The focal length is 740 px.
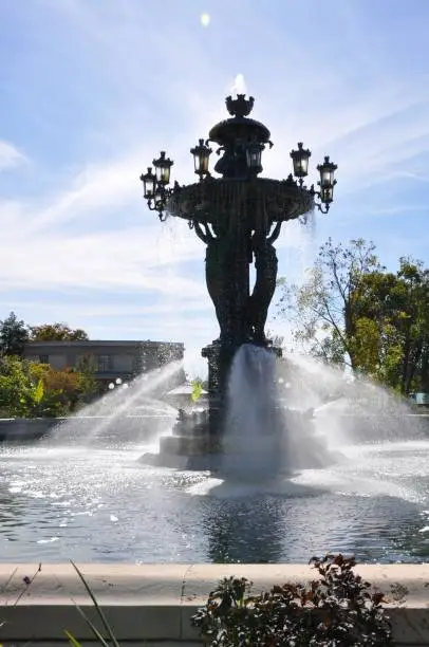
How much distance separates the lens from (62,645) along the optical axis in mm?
3361

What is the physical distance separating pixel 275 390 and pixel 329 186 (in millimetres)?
5007

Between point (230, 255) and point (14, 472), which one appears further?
point (230, 255)

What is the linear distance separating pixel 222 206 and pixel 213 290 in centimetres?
196

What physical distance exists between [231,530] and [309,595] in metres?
4.62

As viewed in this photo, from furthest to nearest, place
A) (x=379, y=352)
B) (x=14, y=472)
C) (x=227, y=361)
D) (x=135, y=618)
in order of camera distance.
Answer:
(x=379, y=352) > (x=227, y=361) > (x=14, y=472) > (x=135, y=618)

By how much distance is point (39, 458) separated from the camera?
49.9 ft

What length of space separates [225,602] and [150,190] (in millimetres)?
15688

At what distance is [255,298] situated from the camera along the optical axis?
1738 centimetres

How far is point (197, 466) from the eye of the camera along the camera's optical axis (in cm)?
1273

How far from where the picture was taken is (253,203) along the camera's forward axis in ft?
56.7

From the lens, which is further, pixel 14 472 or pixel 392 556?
pixel 14 472

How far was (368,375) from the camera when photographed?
125 ft

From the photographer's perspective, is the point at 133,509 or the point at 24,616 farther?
the point at 133,509

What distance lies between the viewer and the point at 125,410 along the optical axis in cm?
2567

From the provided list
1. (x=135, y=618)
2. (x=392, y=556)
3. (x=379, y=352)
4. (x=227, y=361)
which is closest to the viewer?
(x=135, y=618)

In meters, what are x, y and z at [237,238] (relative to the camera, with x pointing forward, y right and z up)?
(17.39, 0.53, 2.00)

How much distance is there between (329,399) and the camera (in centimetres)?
2855

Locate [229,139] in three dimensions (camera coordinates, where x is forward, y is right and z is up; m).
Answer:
(18.33, 0.38, 4.57)

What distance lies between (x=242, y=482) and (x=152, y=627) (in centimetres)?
751

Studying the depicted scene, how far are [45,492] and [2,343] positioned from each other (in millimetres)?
71639

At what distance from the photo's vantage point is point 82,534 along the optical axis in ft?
22.7

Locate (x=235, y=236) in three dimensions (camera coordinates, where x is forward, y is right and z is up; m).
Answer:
(17.36, 0.48, 2.05)
